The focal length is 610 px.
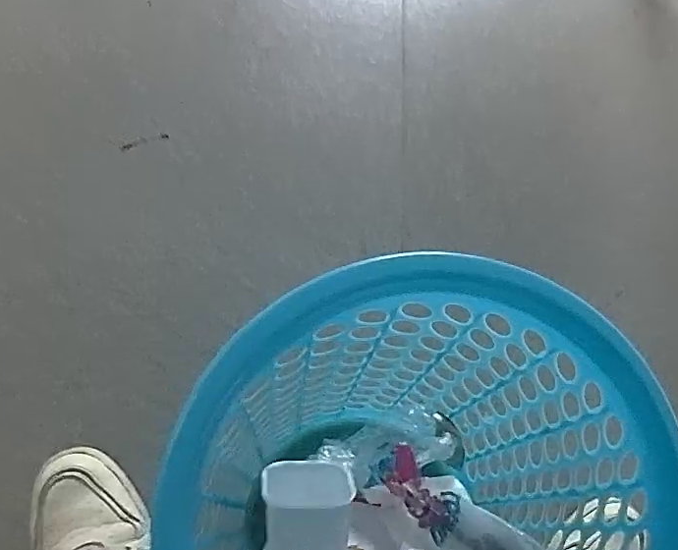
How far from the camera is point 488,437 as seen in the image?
1.257 ft

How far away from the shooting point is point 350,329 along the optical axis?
29.5cm

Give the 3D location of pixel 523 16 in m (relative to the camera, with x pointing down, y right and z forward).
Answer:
(-0.350, 0.229, 0.714)

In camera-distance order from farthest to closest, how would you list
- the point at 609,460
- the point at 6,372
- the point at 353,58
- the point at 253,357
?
1. the point at 353,58
2. the point at 6,372
3. the point at 609,460
4. the point at 253,357

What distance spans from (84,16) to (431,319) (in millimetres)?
555

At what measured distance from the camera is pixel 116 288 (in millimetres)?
493

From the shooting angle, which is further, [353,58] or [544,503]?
[353,58]

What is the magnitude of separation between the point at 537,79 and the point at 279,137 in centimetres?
32.1

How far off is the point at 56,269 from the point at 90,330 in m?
0.068

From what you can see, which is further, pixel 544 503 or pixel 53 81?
pixel 53 81

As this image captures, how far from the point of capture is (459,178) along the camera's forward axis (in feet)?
1.942

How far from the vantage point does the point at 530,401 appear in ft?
1.096

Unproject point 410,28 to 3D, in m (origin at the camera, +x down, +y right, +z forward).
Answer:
(-0.292, 0.078, 0.662)

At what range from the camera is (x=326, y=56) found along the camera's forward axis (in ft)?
2.045

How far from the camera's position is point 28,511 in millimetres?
411

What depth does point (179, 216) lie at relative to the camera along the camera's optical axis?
1.728 ft

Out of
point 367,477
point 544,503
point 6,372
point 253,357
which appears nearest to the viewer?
point 253,357

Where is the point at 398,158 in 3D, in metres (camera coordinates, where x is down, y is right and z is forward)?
(-0.116, 0.057, 0.588)

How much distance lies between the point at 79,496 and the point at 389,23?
580mm

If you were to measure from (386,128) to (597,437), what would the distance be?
395 mm

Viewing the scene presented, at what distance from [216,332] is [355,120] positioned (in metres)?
0.256

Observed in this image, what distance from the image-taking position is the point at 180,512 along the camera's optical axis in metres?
0.216
